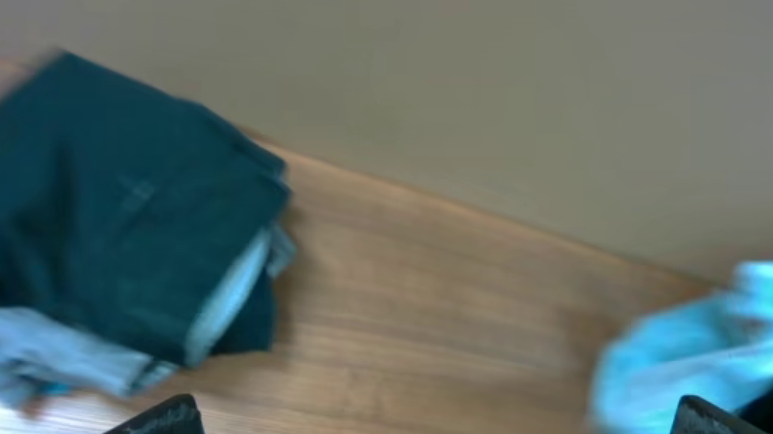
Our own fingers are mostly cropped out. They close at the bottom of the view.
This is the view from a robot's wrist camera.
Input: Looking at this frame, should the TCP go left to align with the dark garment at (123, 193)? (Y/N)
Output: Y
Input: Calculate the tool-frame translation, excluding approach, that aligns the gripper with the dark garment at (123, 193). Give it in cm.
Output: 25.9 cm left / 6.0 cm down
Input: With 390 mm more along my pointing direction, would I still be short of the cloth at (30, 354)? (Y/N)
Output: N
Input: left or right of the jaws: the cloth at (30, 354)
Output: left
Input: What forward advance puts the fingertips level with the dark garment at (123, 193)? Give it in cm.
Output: 30.0 cm
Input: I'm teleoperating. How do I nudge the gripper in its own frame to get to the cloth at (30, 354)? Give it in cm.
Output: 30.0 cm left / 15.2 cm down / 20.9 cm forward
